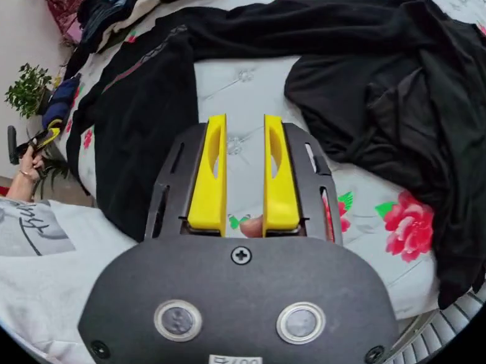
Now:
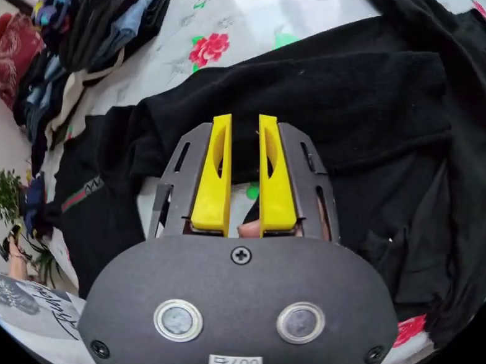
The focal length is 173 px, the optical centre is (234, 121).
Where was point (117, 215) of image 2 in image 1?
[185, 69]
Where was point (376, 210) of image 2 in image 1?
[371, 75]
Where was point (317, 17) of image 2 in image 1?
out of view
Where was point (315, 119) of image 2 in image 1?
[340, 22]
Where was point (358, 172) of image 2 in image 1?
[361, 53]
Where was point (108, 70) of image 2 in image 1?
out of view
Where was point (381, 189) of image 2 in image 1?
[374, 65]
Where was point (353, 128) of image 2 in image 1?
[359, 30]
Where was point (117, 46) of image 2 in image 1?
out of view
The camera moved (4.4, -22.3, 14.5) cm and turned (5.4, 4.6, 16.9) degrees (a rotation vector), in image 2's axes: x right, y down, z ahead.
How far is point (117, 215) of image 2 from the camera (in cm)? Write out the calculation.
Match in image 1: (185, 69)
Lens distortion: too large to triangulate
Depth ≈ 25.7 cm
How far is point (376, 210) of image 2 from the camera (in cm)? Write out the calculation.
Match in image 1: (371, 75)
Lens distortion: too large to triangulate
Depth ≈ 13.7 cm
